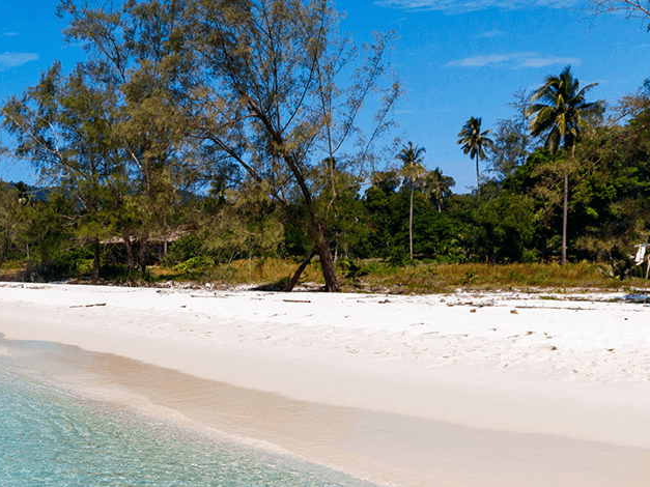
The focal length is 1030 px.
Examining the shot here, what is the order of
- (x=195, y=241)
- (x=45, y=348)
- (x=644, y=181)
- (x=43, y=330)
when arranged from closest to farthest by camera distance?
(x=45, y=348), (x=43, y=330), (x=195, y=241), (x=644, y=181)

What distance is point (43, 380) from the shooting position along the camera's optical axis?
9425 millimetres

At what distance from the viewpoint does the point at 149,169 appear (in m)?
28.2

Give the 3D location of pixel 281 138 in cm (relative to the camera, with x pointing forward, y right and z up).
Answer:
(2478, -114, 245)

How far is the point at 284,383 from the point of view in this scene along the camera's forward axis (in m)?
9.20

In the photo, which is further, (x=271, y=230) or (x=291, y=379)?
(x=271, y=230)

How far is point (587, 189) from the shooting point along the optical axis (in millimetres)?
50007

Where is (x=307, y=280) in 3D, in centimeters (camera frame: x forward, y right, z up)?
(3020, -68, -104)

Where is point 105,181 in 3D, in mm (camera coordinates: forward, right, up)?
(31671, -6803, 1930)

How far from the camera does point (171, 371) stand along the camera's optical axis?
1011 centimetres

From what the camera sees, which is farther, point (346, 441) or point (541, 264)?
point (541, 264)

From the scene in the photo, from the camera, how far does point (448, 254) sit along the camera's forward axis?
2115 inches

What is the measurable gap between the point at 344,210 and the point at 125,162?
791cm

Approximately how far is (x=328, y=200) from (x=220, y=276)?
6550 mm

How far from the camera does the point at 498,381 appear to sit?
29.8 ft

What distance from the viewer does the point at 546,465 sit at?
6019mm

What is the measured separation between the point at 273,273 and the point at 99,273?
656 centimetres

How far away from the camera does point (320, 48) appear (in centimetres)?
2438

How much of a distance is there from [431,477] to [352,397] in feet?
9.01

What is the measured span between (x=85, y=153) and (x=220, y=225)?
844cm

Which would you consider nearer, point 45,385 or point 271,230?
point 45,385

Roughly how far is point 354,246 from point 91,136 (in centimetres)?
843

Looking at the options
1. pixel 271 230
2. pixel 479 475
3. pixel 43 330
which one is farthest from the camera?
pixel 271 230
